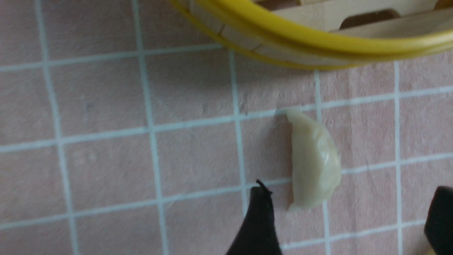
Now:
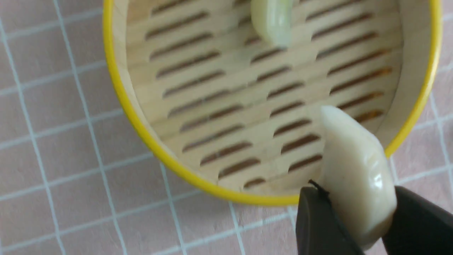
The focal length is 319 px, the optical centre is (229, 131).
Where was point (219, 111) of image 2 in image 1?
out of view
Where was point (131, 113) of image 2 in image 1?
out of view
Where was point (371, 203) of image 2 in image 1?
moved
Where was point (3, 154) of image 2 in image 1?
out of view
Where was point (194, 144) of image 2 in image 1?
out of view
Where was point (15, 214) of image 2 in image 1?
out of view
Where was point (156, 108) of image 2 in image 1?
out of view
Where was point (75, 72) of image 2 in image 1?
out of view
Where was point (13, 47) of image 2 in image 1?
out of view
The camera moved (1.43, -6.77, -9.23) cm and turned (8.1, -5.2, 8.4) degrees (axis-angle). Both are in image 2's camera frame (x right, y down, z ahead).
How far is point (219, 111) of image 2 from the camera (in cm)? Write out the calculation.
In image 1: out of view, so can't triangulate
Depth: about 24.4 cm
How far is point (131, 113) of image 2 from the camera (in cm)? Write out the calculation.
In image 1: out of view, so can't triangulate
Depth: about 20.2 cm
